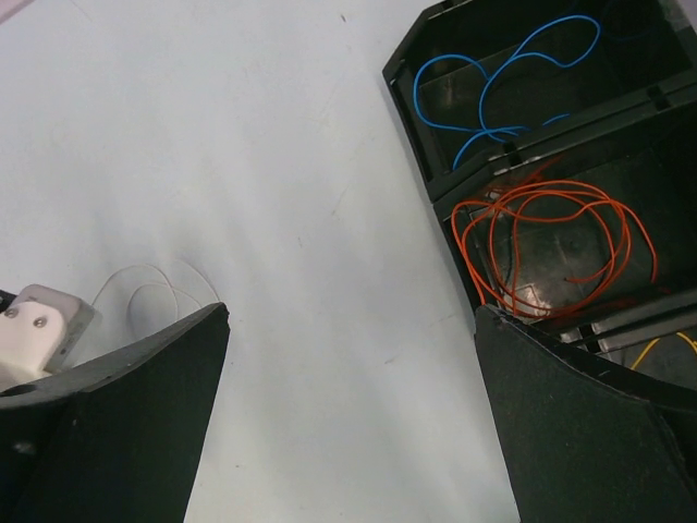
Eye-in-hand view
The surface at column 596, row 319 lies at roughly 247 mm from the camera.
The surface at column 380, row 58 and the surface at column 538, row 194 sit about 184 mm from each other.
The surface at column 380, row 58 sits 379 mm from the camera.
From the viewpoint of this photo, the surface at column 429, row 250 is 350 mm away.
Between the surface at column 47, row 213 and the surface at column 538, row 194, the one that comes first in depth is the surface at column 538, row 194.
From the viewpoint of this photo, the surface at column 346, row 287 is 362 mm away.
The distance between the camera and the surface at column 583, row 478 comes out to 79 mm.
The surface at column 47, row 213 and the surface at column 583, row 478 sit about 527 mm from each other.
